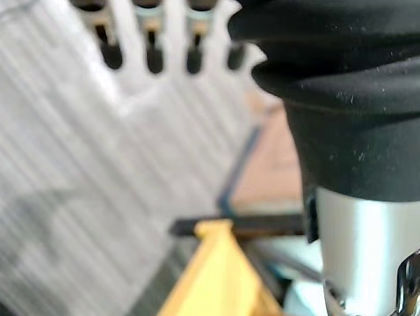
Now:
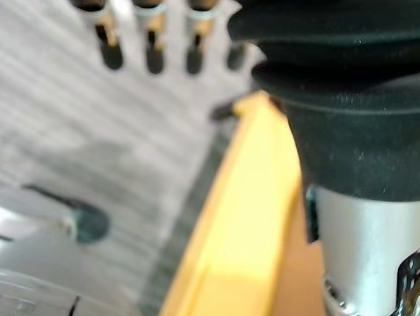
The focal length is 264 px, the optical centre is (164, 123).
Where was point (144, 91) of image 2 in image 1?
[112, 189]
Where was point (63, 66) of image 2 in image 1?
[42, 145]
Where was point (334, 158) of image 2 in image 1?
on the gripper
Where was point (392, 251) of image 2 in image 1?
on the gripper
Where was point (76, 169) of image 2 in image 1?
[10, 260]
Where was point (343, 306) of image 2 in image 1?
on the gripper
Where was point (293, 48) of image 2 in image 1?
on the gripper
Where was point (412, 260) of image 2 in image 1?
on the gripper
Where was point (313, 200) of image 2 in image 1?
on the gripper
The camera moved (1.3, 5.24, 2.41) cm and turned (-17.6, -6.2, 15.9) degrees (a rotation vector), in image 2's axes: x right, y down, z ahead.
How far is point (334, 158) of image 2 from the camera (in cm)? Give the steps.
Same point in image 1: it moves with the camera, so can't triangulate
Estimated depth ≈ 6.0 cm
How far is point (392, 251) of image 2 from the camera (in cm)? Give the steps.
Same point in image 1: it moves with the camera, so can't triangulate
Estimated depth ≈ 6.3 cm
